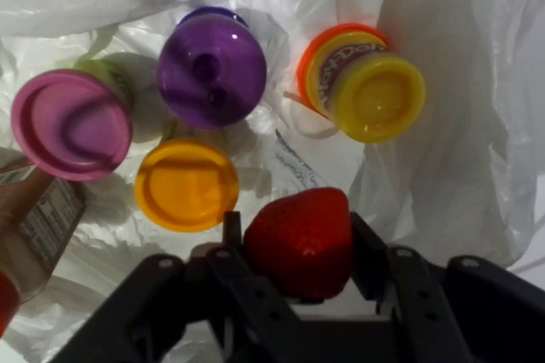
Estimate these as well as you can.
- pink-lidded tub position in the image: (71, 126)
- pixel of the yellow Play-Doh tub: (378, 98)
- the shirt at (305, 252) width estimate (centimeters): Not found.
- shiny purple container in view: True.
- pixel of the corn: Not in view.
